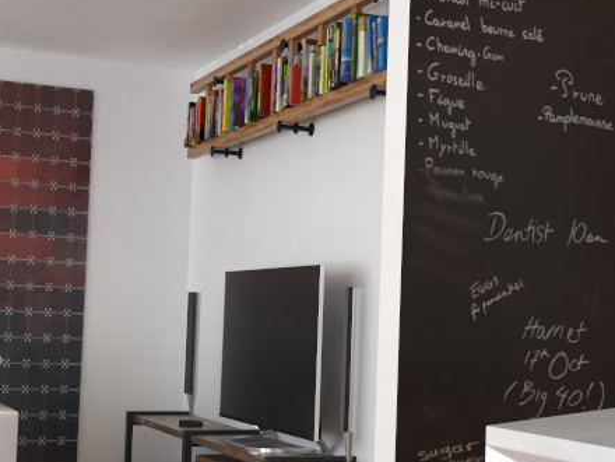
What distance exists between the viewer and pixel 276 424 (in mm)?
5305

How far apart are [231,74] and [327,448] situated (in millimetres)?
2152

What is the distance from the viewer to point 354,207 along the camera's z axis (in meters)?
5.15

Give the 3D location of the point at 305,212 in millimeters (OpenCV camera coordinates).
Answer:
(-8, -86, 5667)

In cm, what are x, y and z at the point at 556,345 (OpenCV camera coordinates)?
(74, 34, 364)

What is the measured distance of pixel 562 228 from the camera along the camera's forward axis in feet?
12.0

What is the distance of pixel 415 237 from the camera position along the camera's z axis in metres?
3.48

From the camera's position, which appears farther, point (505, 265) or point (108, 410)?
point (108, 410)

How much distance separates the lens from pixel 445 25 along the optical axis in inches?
140

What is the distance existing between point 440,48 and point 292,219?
7.73 ft

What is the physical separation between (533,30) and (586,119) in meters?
0.32

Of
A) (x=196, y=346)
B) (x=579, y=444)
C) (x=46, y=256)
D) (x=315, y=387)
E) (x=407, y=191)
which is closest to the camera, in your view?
(x=579, y=444)

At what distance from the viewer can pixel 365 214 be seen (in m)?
5.05

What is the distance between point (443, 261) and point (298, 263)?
7.34ft

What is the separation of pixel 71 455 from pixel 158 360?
0.72 meters

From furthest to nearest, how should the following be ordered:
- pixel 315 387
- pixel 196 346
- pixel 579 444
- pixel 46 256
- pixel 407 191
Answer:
pixel 46 256, pixel 196 346, pixel 315 387, pixel 407 191, pixel 579 444

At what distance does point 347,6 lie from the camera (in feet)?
16.3

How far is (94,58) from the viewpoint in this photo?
7218mm

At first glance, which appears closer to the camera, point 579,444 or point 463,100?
point 579,444

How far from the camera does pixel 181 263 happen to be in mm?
7366

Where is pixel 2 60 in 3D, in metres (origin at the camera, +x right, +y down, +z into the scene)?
(-1.70, -0.95, 7.05)

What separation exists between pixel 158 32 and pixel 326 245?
176cm
